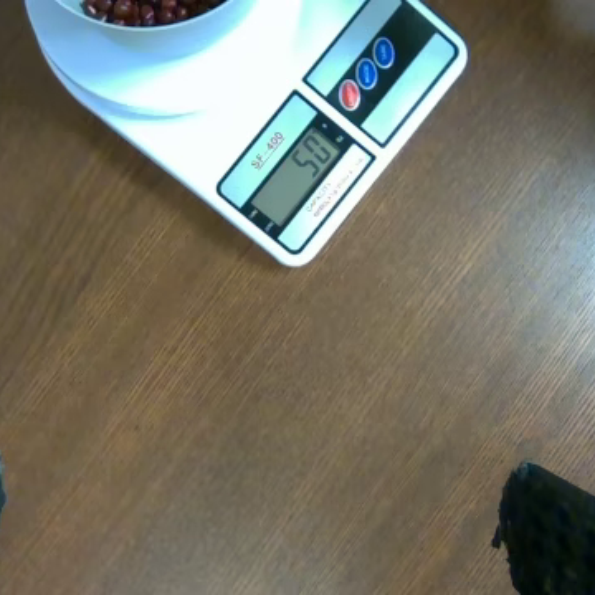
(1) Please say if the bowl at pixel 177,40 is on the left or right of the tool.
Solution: Pretty sure it's left.
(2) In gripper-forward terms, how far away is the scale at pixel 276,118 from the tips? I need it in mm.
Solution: Close to 221 mm.
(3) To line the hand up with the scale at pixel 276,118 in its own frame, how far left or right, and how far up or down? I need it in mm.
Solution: You'd move 9 mm right and 34 mm up.
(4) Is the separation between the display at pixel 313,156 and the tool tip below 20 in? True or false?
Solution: true
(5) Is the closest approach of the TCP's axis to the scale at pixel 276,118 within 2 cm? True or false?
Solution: false
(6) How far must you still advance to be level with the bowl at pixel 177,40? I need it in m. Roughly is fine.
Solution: Around 0.19 m forward.
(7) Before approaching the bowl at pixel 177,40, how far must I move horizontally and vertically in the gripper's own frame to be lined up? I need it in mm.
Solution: Move the gripper 36 mm left and 71 mm up.
